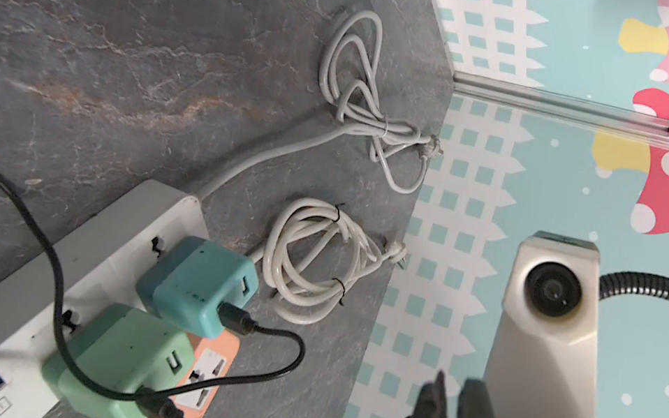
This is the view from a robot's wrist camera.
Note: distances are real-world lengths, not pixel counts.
Q: Next, the distance between the point at (657, 222) and the point at (585, 81).
A: 10.0 inches.
Q: Quick one: depth of the point at (365, 222)?
A: 24.5 inches.
Q: Compute the norm of the vector from the point at (226, 131) to the point at (366, 176).
A: 10.1 inches.
Q: i need the depth for the point at (561, 38)
A: 25.0 inches.
Q: Find how much deeper the point at (657, 222) is than the point at (226, 131) in this image.
A: 13.0 inches.
